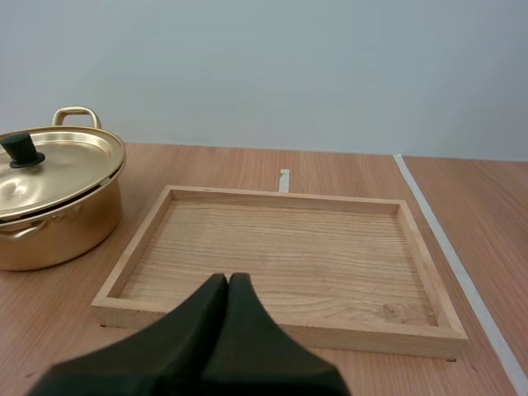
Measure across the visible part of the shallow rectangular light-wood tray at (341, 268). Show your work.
Physical size ~ 25.8 cm
Edge pixels: (124, 253), (440, 281)
Size in pixels = sqrt((440 - 124)**2 + (281 - 253)**2) = 317 px
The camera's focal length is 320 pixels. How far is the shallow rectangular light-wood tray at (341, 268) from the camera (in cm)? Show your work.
Distance = focal length * physical size / size in pixels = 320 * 25.8 / 317 = 26.0 cm
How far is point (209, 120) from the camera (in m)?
0.460
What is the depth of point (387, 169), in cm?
43.3
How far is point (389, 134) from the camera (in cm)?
44.9
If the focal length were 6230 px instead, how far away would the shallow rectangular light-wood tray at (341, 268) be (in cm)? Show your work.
Distance = focal length * physical size / size in pixels = 6230 * 25.8 / 317 = 507.0 cm
